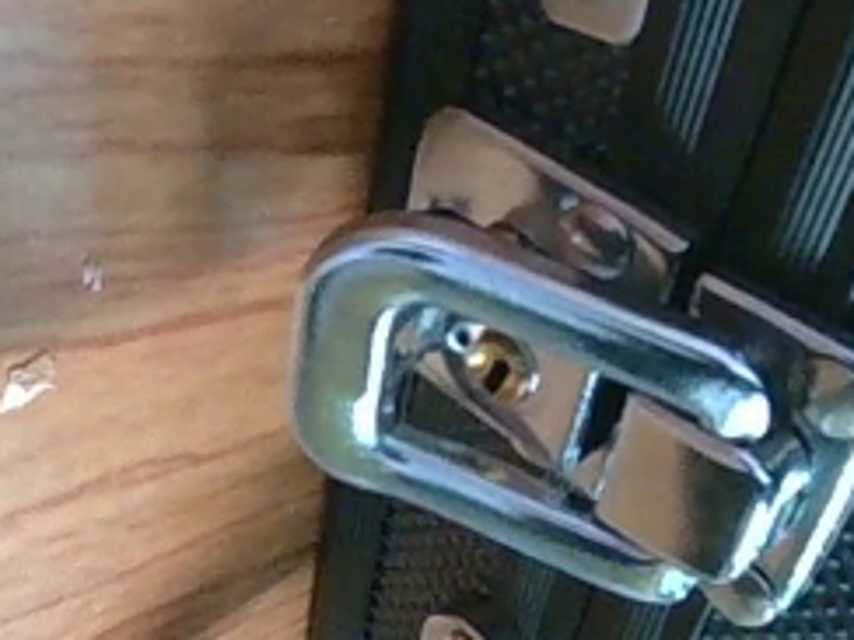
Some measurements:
- Is the metal latch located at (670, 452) neither left of the centre nor in the exact middle of the photo?
- yes
- Which direction, right or left, would you tug the metal latch to get it farther from the middle of the image?
- right
